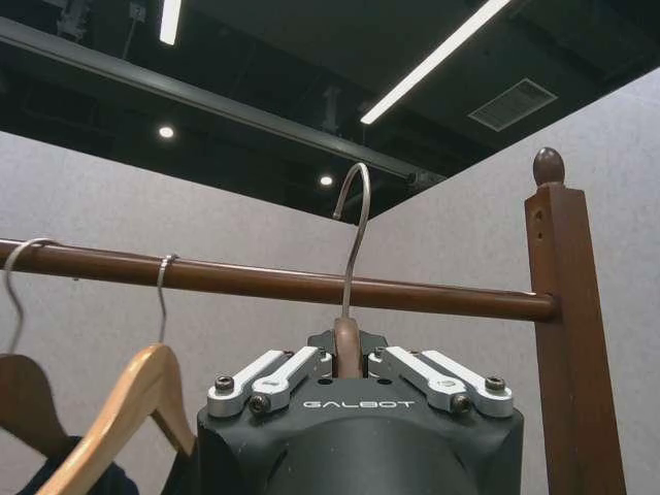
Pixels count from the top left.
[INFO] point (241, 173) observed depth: 5.19 m
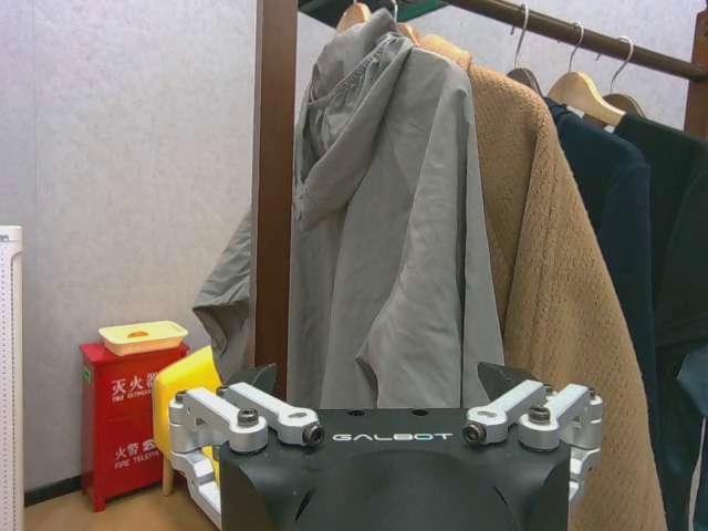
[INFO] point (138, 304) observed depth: 1.33 m
